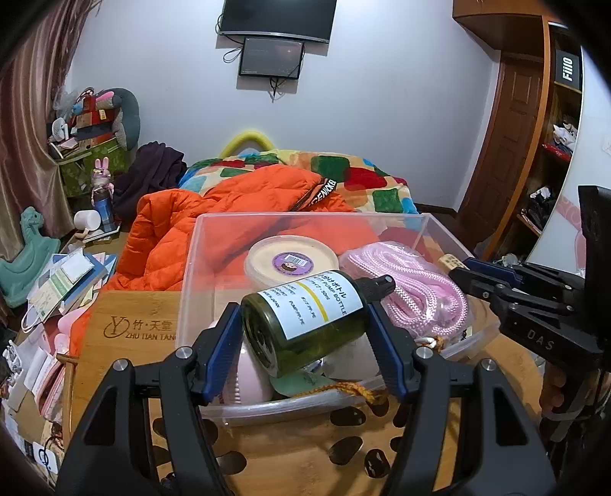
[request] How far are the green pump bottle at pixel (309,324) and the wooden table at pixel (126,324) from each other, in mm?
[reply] 188
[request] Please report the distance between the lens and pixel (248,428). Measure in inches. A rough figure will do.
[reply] 5
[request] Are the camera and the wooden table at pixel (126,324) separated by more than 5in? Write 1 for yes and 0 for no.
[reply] 1
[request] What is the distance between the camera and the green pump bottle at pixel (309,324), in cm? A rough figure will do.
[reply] 9
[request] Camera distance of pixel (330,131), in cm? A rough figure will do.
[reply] 161
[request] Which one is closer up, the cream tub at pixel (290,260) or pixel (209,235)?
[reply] cream tub at pixel (290,260)
